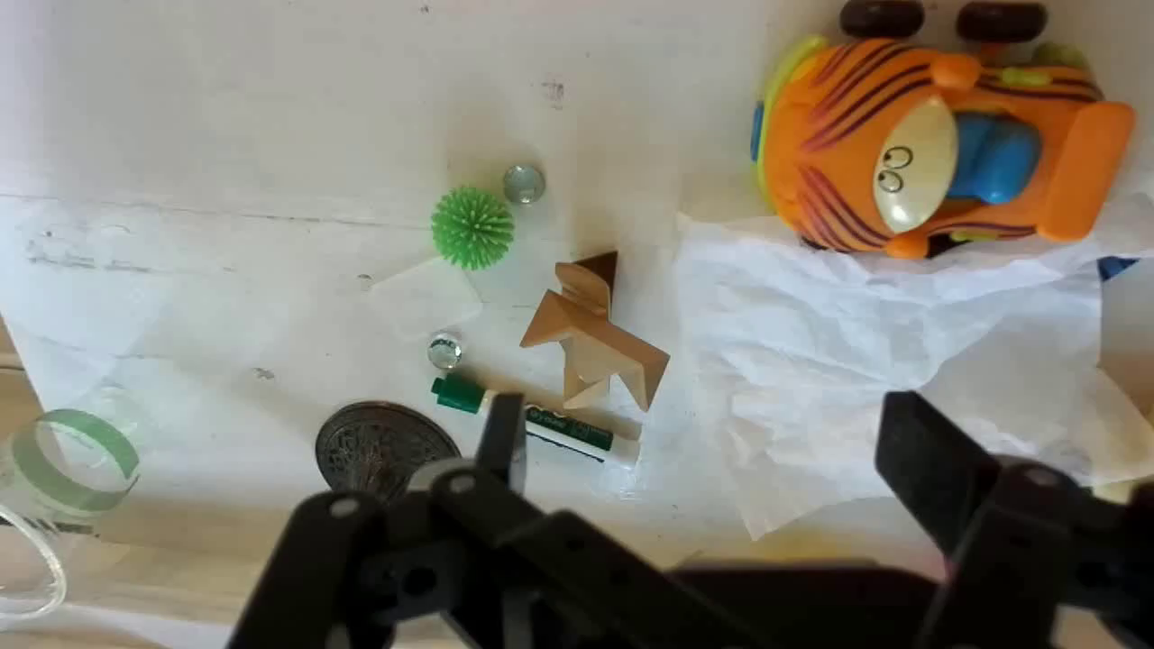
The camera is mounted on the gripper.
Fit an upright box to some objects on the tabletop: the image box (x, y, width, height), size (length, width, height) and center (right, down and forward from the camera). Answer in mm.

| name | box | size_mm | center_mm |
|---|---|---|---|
| green spiky ball | [432, 187, 82, 83] | [36, 32, 27] | [-47, -47, 310] |

